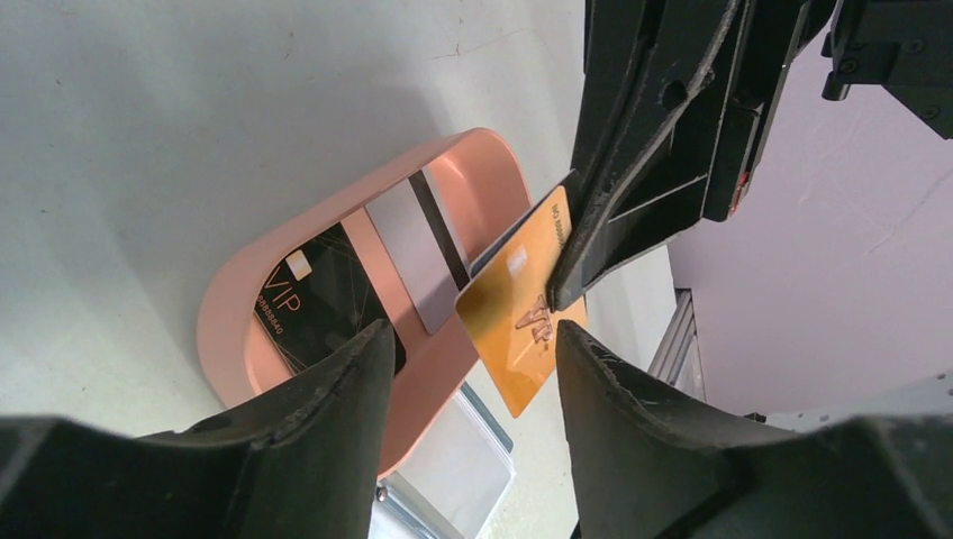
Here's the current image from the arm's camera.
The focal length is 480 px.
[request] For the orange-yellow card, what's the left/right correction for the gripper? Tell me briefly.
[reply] Probably 10 millimetres right.
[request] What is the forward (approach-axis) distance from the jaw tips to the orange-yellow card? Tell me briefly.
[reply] Approx. 8 millimetres.
